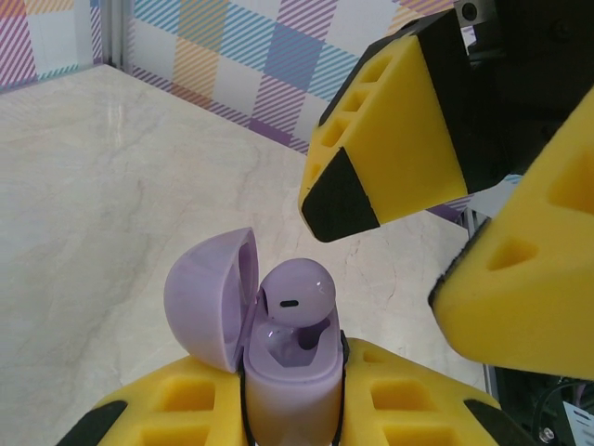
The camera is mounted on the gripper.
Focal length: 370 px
**Question:** Tell me the distance between the camera and the lilac charging case at pixel x=289, y=376.
**Answer:** roughly 6cm

**Question:** depth from camera for the surface at x=253, y=366
**Answer:** roughly 7cm

**Question:** How far away does the surface at x=241, y=41 sit from the point where this was shot?
**Answer:** roughly 64cm

**Question:** Work out how far the surface at x=76, y=72 is from the camera's viewpoint.
**Answer:** roughly 63cm

**Question:** Which is farther from the spot the photo was taken from, the surface at x=90, y=407 or the surface at x=438, y=268?
**Answer:** the surface at x=438, y=268

**Question:** Farther one, the surface at x=58, y=321 or the surface at x=394, y=217?
**Answer:** the surface at x=58, y=321

**Question:** Judging from the image, how far is the surface at x=253, y=366 from the surface at x=394, y=217?
**Answer:** roughly 7cm

